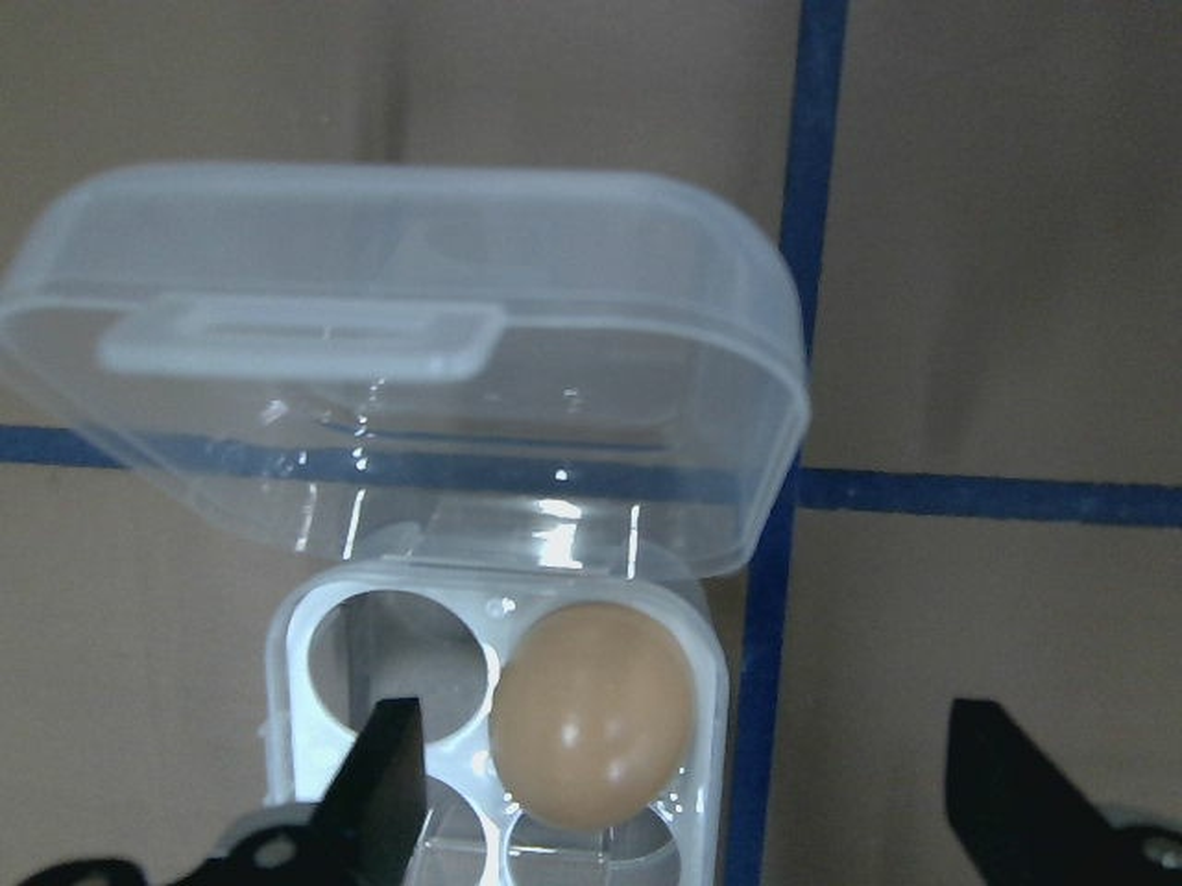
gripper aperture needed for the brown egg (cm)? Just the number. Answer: 3.9
